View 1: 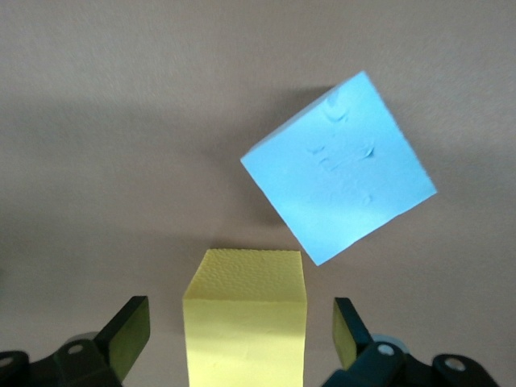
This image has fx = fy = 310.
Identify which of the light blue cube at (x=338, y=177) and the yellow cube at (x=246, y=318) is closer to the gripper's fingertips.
The yellow cube

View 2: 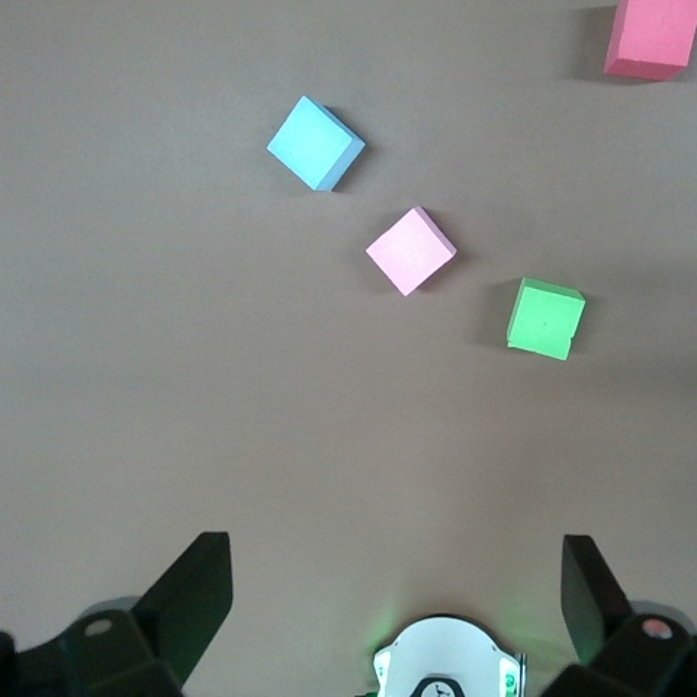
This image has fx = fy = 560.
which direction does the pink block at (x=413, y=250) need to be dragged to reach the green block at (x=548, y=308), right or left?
Right

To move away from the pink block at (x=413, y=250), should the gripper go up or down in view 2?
Down

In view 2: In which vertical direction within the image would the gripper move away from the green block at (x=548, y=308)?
Down

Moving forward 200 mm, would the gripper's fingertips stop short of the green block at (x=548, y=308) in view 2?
Yep

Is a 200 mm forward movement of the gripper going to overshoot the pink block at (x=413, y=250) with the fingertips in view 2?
Nope

